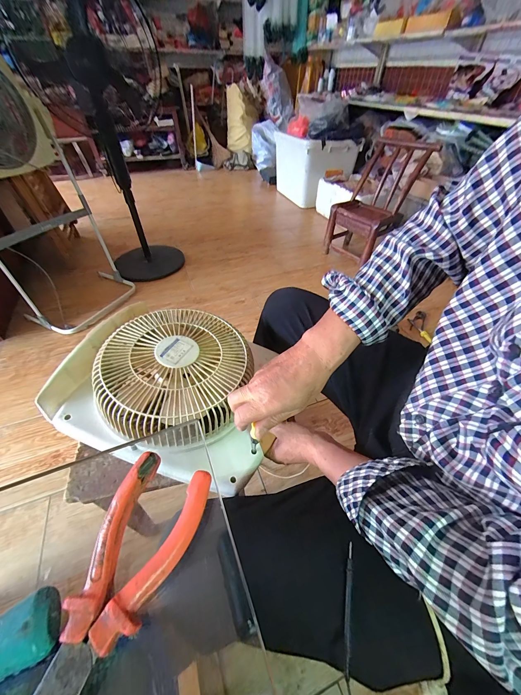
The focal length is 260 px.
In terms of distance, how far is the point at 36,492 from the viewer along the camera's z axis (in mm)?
704

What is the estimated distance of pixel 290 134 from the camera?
1956mm

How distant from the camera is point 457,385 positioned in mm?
273

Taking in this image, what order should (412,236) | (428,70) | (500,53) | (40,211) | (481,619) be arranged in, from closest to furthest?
(481,619), (412,236), (40,211), (500,53), (428,70)

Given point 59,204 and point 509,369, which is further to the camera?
point 59,204

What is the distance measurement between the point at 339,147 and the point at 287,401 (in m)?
2.133

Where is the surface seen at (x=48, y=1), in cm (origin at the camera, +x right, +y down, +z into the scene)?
(-82.2, -133.8, 101.2)

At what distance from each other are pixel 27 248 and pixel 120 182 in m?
0.508

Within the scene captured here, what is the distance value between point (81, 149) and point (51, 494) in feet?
8.407

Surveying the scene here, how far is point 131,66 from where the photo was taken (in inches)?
70.98

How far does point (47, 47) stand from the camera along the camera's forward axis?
4.635ft

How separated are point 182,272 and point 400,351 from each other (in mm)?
1279

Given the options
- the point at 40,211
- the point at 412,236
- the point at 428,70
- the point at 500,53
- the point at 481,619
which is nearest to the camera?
the point at 481,619

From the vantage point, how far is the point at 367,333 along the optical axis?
324mm

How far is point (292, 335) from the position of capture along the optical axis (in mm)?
525

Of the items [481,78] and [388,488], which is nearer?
[388,488]

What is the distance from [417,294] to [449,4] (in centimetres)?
201.8

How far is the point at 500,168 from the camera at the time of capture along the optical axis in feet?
0.817

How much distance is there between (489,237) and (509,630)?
33.2 centimetres

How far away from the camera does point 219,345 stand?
46.9cm

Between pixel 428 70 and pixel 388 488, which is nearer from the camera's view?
pixel 388 488

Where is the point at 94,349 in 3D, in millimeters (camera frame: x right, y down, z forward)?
(-291, 3, 459)

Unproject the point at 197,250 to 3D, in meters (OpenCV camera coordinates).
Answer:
(-0.400, -0.608, 1.646)
